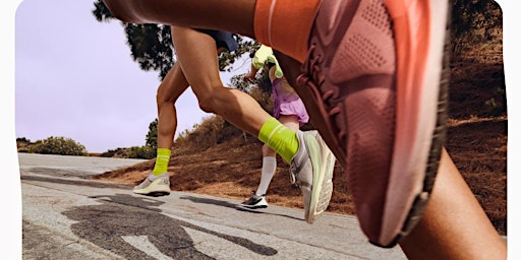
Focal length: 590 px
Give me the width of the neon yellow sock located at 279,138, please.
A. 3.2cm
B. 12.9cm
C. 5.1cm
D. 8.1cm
D
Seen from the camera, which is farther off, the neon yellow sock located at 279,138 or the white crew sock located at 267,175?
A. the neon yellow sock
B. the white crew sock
B
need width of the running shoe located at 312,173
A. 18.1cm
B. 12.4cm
B
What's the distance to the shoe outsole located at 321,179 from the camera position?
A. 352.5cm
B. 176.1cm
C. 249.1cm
B
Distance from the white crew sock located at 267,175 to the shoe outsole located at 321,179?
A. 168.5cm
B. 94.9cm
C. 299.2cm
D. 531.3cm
A
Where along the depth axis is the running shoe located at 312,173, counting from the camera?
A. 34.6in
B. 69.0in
B
